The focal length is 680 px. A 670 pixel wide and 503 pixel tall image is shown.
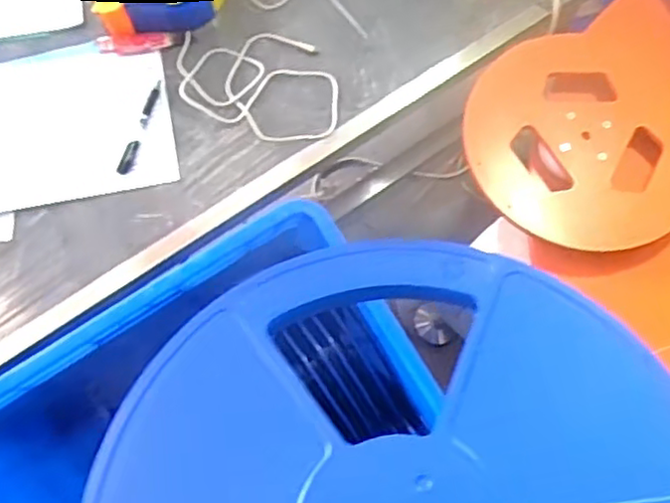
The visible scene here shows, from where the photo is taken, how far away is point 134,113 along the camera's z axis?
0.88 meters

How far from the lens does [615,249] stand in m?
0.76

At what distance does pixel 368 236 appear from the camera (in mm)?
1354

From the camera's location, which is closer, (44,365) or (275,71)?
(44,365)

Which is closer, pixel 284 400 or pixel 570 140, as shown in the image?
pixel 284 400

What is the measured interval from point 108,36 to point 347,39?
317mm

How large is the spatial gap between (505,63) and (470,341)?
52.2 centimetres

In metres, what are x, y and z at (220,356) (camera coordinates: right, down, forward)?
(-0.065, 0.059, 0.386)

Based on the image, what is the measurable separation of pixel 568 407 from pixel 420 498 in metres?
0.09

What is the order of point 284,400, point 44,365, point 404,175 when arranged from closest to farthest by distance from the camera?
point 284,400, point 44,365, point 404,175

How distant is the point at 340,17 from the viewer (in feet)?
3.12

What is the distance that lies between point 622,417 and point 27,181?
0.74m

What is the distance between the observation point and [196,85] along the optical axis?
89.1 centimetres

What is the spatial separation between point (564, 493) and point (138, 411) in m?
0.23

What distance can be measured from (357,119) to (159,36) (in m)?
0.29

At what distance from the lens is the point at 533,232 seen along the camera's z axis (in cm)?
76.1

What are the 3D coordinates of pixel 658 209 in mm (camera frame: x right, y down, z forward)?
(361, -47, 763)

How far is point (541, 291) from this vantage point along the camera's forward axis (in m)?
0.38

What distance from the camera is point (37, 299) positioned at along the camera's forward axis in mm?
819

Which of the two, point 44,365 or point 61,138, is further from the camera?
point 61,138

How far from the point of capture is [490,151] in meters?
0.78

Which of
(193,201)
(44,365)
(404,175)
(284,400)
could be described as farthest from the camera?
(404,175)

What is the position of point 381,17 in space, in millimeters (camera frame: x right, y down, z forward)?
(64, -326, 951)
